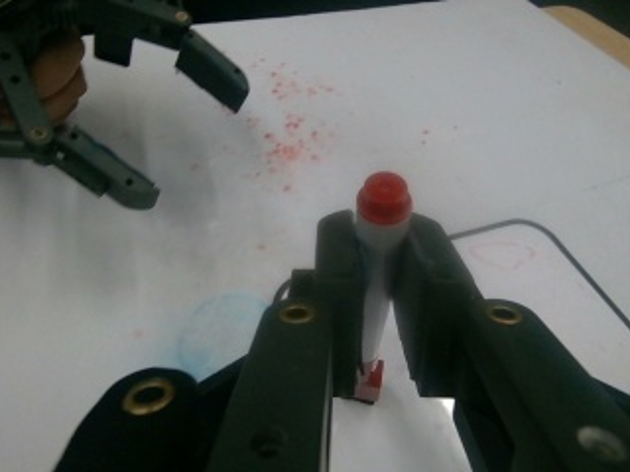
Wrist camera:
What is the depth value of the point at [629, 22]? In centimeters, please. 109.3 cm
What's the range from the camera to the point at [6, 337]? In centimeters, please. 19.0 cm
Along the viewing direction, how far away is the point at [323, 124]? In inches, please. 11.5 in
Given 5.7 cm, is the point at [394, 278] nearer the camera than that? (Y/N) N
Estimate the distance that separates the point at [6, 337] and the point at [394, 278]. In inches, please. 7.1 in
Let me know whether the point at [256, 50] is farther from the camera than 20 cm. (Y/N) Y
